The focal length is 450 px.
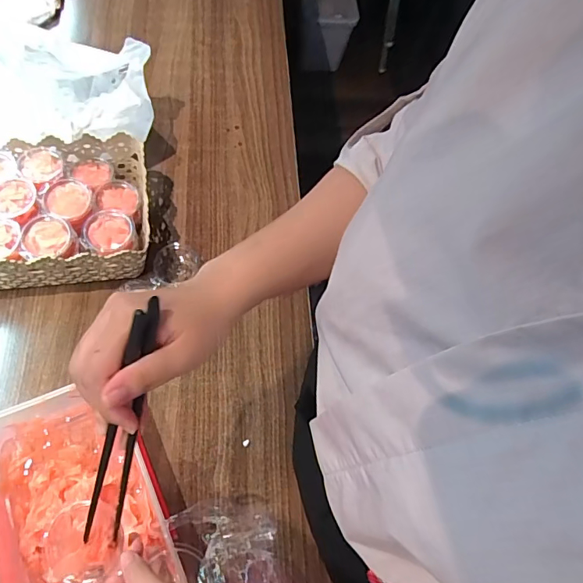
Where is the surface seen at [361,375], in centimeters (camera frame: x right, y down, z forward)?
(3.9, 5.0, 27.0)

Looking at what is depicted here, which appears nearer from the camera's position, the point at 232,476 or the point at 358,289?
the point at 358,289

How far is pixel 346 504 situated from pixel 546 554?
0.14m

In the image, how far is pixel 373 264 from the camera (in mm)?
249

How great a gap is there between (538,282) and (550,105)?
0.07 meters

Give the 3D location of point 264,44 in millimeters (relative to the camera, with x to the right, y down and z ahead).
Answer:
(-59, -467, 894)

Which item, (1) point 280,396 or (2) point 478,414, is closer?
(2) point 478,414

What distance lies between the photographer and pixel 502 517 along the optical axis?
0.19m

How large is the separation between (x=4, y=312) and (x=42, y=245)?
0.13 m

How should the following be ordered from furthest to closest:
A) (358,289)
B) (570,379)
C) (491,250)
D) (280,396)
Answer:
1. (280,396)
2. (358,289)
3. (491,250)
4. (570,379)

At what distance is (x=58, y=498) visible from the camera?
16.82 inches

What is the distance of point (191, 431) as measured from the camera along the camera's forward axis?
1.711ft

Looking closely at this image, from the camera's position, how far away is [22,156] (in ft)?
1.86

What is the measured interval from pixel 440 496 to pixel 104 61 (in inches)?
27.36

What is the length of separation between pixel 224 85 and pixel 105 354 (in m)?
0.70

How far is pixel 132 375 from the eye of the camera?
25.0 centimetres

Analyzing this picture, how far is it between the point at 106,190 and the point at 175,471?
1.246ft

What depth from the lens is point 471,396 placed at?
20.5 centimetres

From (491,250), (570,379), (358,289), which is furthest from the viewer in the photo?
(358,289)

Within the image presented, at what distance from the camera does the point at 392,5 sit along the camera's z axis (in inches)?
86.55

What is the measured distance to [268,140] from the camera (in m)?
0.77

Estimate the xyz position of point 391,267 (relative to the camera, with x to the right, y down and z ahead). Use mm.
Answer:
(48, -11, 239)

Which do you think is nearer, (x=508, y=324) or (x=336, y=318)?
(x=508, y=324)
